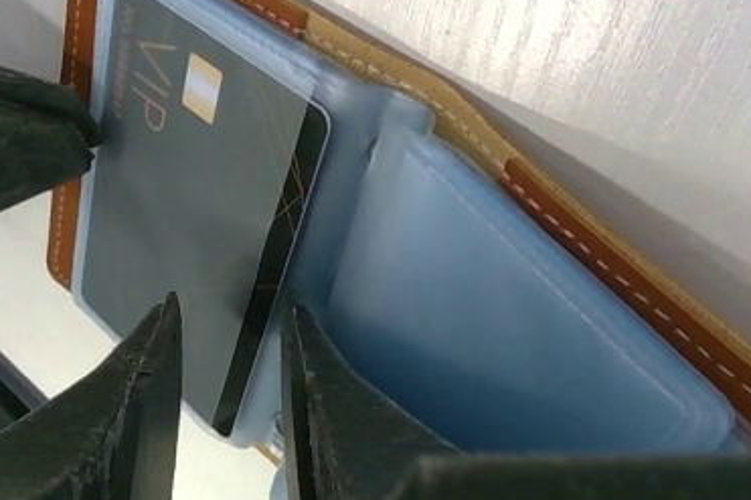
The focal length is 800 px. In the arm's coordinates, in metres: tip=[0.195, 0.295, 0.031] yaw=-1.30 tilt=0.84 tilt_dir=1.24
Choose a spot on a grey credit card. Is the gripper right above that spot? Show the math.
Grey credit card: pixel (209, 152)
Going straight down, the gripper lands at: (250, 312)
Error right in the image ≈ -0.008 m
Error up in the image ≈ 0.030 m
Image right, in the arm's axes = (cos(yaw), sin(yaw)) = (cos(-1.30), sin(-1.30)) = (0.267, -0.964)
Image up, in the arm's axes = (-sin(yaw), cos(yaw)) = (0.964, 0.267)
Move = error right × image right + error up × image up = -0.008 × (0.267, -0.964) + 0.030 × (0.964, 0.267) = (0.027, 0.016) m
New position = tip + move = (0.195, 0.295) + (0.027, 0.016) = (0.222, 0.311) m
Length of the move = √(0.027² + 0.016²) = 0.031 m
Lined up (within 0.02 m)? 0.031 ≥ 0.02, so no
